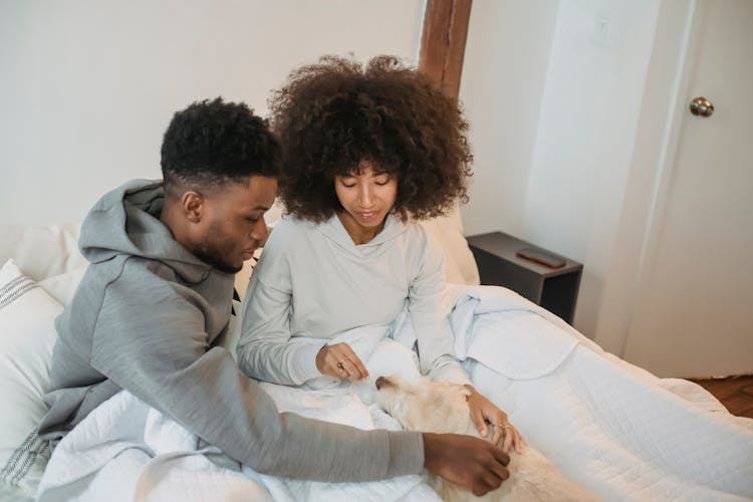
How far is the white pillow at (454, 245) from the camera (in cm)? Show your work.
Edge pixels: (440, 215), (472, 285)
Physical span: about 24.7 cm
Apparent span = sqrt((472 - 440)^2 + (285 - 215)^2) = 77 px
Focal length: about 720 px
Distance = focal length * physical span / apparent span = 720 * 24.7 / 77 = 231.0 cm
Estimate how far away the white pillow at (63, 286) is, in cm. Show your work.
Edge pixels: (39, 285), (87, 267)
Physical span: about 11.3 cm
Apparent span = sqrt((87 - 39)^2 + (285 - 267)^2) = 51 px
Distance = focal length * physical span / apparent span = 720 * 11.3 / 51 = 159.5 cm
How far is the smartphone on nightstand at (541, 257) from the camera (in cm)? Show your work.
Edge pixels: (518, 250), (565, 266)
Physical span: about 18.4 cm
Apparent span = sqrt((565 - 518)^2 + (266 - 250)^2) = 50 px
Distance = focal length * physical span / apparent span = 720 * 18.4 / 50 = 265.0 cm
